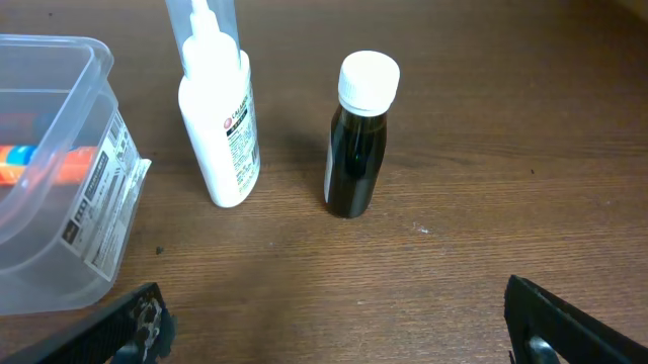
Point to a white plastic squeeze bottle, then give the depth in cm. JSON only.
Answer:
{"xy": [219, 131], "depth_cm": 17.9}

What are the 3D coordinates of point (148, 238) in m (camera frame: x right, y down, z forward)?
(-0.117, 0.039, 0.221)

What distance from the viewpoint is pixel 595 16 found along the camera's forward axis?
463 millimetres

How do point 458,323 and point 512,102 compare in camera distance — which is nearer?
point 458,323

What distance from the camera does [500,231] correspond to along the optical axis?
241 millimetres

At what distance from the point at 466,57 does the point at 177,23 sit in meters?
0.336

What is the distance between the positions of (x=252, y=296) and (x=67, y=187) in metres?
0.114

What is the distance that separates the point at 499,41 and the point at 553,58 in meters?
0.064

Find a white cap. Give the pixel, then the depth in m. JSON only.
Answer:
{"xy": [369, 83], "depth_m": 0.161}

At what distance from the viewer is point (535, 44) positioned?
0.408 meters

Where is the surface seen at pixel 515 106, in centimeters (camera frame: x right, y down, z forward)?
(19.8, -7.5, 33.1)

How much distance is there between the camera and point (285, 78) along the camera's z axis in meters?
0.338

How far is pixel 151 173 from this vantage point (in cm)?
25.4

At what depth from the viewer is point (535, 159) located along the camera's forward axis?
0.288 meters

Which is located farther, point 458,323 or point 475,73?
point 475,73

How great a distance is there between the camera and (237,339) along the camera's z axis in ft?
0.614

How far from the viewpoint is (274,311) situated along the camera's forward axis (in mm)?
197

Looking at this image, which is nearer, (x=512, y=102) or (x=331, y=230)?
(x=331, y=230)

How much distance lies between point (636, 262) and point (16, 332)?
1.306 ft
